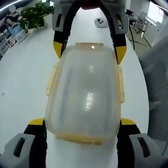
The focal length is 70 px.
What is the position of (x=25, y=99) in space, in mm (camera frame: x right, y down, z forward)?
(-189, 48, 182)

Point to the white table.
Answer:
(20, 90)

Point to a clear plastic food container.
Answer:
[84,94]

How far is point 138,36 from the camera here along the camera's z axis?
5.552 feet

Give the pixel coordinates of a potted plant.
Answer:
(35,12)

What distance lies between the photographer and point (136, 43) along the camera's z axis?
4.924ft

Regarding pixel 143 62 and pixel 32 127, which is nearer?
pixel 32 127

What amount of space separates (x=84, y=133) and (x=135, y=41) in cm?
248.9

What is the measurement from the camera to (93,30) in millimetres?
304

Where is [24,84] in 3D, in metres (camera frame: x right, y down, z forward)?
(-0.213, 0.000, 0.205)

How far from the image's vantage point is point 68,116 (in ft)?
0.285

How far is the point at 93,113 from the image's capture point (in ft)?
0.284

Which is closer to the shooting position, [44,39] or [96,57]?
[96,57]

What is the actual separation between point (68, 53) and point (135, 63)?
0.220 meters

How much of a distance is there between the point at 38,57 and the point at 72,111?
276mm

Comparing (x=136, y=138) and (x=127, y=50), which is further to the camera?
(x=127, y=50)

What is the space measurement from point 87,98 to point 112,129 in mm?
54

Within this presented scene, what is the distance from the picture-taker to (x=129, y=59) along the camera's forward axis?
21.3 cm

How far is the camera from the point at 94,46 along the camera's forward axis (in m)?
0.127

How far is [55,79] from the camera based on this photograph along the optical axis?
0.110 m
